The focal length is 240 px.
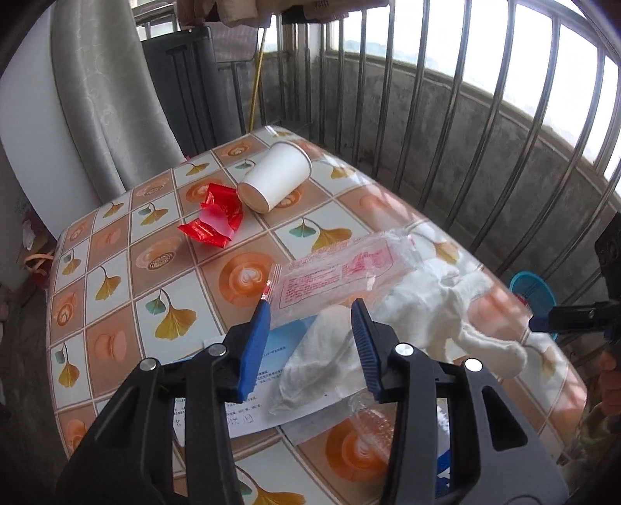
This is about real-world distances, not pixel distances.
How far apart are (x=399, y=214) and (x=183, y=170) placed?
405 millimetres

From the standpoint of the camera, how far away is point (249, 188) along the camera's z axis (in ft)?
0.893

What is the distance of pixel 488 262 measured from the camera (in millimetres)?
807

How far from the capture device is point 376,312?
0.127m

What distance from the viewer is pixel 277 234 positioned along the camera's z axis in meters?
0.283

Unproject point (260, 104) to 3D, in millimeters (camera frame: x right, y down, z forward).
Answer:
(-331, -931, 1331)

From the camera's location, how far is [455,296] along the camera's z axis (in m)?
0.129

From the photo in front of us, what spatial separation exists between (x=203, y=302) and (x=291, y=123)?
148.7cm

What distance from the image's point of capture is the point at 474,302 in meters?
0.207

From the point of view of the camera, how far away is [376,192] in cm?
32.5

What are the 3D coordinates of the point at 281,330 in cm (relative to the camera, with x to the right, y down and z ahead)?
(-2.2, 6.2, 17.1)

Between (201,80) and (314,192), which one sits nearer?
(314,192)

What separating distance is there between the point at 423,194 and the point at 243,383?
102.9cm

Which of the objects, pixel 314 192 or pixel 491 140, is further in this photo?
pixel 491 140

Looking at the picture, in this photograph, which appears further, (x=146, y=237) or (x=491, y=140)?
(x=491, y=140)

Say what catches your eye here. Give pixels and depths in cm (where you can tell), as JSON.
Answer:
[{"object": "tiled ginkgo-leaf cover", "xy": [116, 280], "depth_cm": 23.9}, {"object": "tipped paper cup", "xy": [278, 177], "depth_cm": 28.1}, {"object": "crumpled white tissue", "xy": [318, 368], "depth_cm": 13.0}, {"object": "red wrapper", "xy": [217, 223], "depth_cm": 26.8}, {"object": "metal railing", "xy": [484, 128]}, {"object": "grey curtain", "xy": [104, 101]}]

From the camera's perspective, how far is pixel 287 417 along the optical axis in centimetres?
13.0

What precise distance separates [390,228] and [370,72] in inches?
37.65
